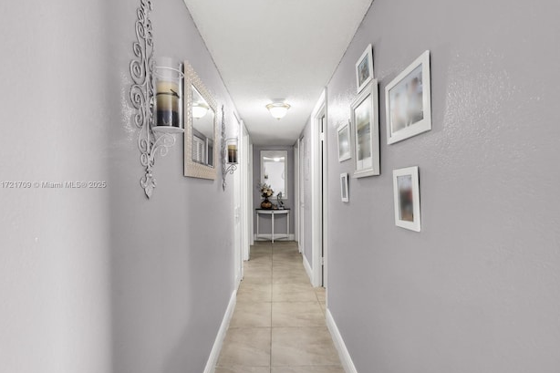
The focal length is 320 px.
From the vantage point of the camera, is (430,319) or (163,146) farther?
(163,146)

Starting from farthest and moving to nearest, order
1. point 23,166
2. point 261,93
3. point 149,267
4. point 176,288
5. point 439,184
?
1. point 261,93
2. point 176,288
3. point 149,267
4. point 439,184
5. point 23,166

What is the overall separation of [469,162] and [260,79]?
2342mm

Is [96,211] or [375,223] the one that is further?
[375,223]

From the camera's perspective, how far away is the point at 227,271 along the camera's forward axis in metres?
3.09

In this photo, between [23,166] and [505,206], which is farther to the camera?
[505,206]

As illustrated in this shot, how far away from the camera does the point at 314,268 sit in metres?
4.14

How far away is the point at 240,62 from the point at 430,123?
1.83 m

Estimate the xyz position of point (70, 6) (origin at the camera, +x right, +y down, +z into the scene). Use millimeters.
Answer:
(-489, -420, 755)

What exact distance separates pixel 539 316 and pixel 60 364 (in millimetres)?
1029

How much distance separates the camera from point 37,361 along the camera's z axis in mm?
658

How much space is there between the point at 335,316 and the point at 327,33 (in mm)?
2187

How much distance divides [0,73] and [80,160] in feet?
0.83

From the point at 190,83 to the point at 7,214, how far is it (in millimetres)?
1222

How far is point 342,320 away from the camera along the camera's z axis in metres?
2.46

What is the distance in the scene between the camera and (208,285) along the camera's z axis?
2.24m

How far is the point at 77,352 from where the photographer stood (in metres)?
0.78

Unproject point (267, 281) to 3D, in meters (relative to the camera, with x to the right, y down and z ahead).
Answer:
(-0.16, 1.27, 4.34)

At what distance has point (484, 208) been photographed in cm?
81

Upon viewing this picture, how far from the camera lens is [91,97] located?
33.0 inches

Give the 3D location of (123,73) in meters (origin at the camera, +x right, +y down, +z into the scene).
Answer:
(-0.49, -0.35, 1.01)

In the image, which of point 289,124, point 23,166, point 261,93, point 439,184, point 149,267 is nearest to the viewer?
point 23,166

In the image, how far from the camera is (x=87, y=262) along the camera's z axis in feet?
2.69
